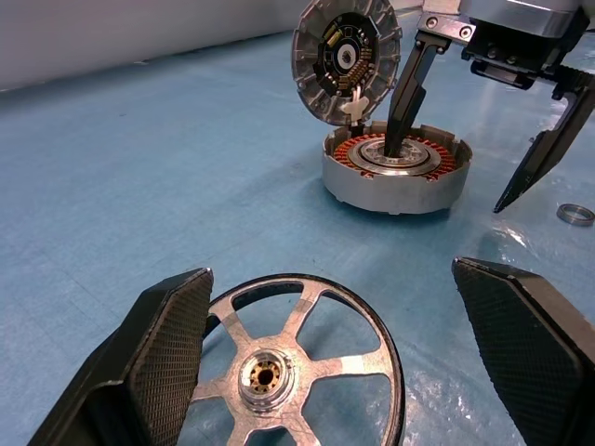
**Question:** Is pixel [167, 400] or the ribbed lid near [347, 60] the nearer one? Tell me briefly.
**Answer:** The nearer to the camera, of pixel [167, 400] and the ribbed lid near [347, 60], is pixel [167, 400].

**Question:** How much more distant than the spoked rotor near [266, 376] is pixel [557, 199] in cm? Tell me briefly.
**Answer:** The front-to-back separation from the spoked rotor near [266, 376] back to pixel [557, 199] is 14 centimetres.

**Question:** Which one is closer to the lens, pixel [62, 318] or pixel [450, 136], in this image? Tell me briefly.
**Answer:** For pixel [62, 318] versus pixel [450, 136], closer to the camera is pixel [62, 318].

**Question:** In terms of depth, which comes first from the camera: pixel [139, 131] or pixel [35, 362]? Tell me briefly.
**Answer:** Between pixel [35, 362] and pixel [139, 131], the nearer to the camera turns out to be pixel [35, 362].

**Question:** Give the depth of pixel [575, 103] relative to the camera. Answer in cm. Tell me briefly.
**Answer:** The distance between the lens and pixel [575, 103] is 18 centimetres.

